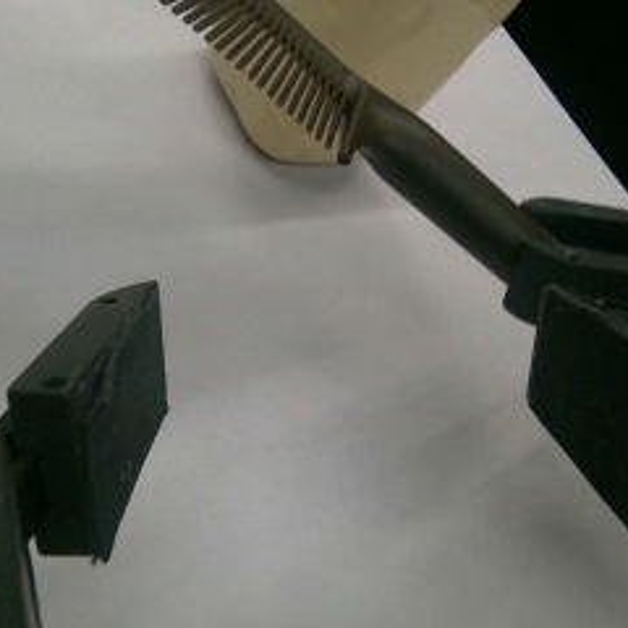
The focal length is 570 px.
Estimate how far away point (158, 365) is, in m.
0.102
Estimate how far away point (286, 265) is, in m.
0.242
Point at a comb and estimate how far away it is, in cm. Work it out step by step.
Position in the image: (341, 111)
Edge pixels: (337, 148), (380, 95)
Size in the image = sqrt((380 - 337)^2 + (148 - 95)^2) = 68 px
True size: about 1.8 cm
Depth = focal length * true size / size in the image = 570 * 1.8 / 68 = 15.1 cm
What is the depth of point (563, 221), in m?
0.168
